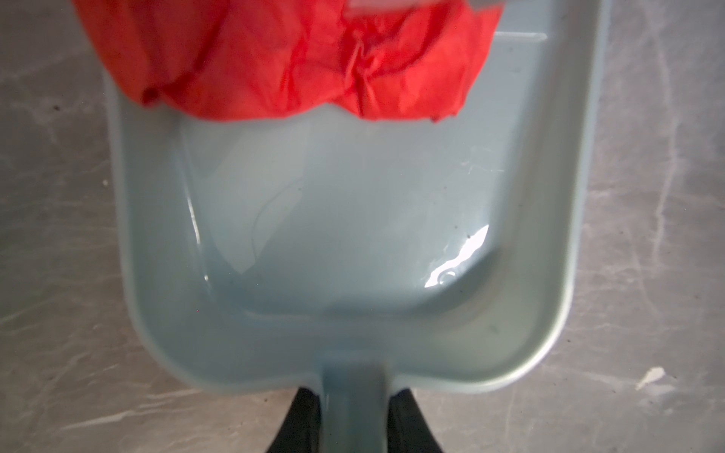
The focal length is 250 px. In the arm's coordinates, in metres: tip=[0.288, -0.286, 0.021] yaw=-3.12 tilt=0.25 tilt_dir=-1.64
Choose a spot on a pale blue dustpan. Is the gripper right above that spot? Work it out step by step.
Pale blue dustpan: pixel (353, 215)
Spot straight below the gripper: (351, 358)
Gap right in the picture ≈ 0.000 m
Gap up in the picture ≈ 0.053 m
Picture right, in the arm's axes = (cos(yaw), sin(yaw)) = (cos(-3.12), sin(-3.12)) = (-1.000, -0.022)
Picture up, in the arm's axes = (-sin(yaw), cos(yaw)) = (0.022, -1.000)
Move = gap right × picture right + gap up × picture up = 0.000 × (-1.000, -0.022) + 0.053 × (0.022, -1.000) = (0.001, -0.053) m
New position = tip + move = (0.288, -0.286) + (0.001, -0.053) = (0.289, -0.339) m
Distance to move = √(0.001² + (-0.053)²) = 0.053 m
Lined up (within 0.02 m)? 0.053 ≥ 0.02, so no
